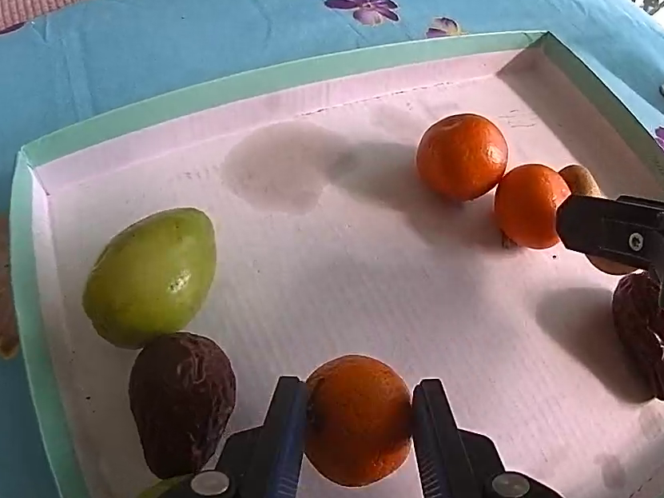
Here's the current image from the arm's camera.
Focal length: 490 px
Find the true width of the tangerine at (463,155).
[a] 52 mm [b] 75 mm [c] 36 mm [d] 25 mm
c
